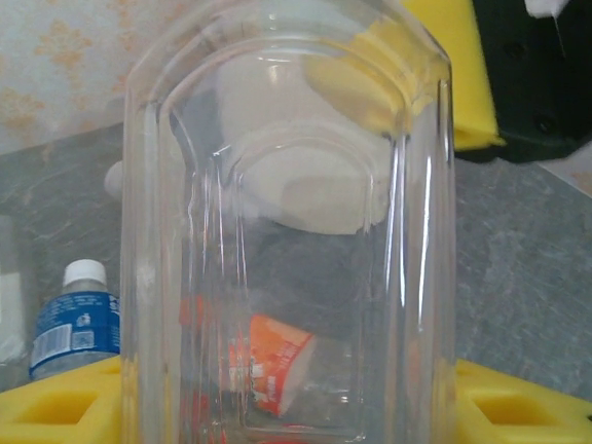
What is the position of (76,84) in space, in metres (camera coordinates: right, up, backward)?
(-0.260, 0.163, -0.464)

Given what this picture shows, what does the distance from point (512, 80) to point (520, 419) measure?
9.9 centimetres

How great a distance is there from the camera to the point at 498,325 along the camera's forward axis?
0.38m

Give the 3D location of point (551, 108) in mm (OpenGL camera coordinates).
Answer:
(77, 34, -124)

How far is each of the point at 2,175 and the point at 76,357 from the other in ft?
0.93

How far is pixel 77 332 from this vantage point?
0.834ft

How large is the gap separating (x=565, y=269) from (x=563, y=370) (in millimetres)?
128

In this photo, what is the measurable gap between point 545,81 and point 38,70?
48.7 centimetres

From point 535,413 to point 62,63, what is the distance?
1.719 feet

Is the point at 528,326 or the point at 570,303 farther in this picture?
the point at 570,303

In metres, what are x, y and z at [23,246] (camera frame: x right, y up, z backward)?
(-0.256, -0.023, -0.365)

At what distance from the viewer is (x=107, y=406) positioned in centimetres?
6.4

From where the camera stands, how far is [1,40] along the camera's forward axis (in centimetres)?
39.2

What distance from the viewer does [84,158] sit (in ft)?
1.50

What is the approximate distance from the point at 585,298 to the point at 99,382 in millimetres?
481

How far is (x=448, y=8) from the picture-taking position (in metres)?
0.13

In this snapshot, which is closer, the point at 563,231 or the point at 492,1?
the point at 492,1

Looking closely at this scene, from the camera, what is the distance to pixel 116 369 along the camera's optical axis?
0.08 metres

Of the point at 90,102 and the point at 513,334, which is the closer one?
the point at 513,334

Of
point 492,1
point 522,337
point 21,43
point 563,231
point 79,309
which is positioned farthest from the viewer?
point 563,231

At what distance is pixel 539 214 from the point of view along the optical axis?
0.50 meters

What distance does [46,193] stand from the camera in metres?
0.41

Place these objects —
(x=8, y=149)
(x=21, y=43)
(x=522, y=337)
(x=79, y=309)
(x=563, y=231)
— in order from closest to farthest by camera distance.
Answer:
(x=79, y=309)
(x=522, y=337)
(x=21, y=43)
(x=8, y=149)
(x=563, y=231)
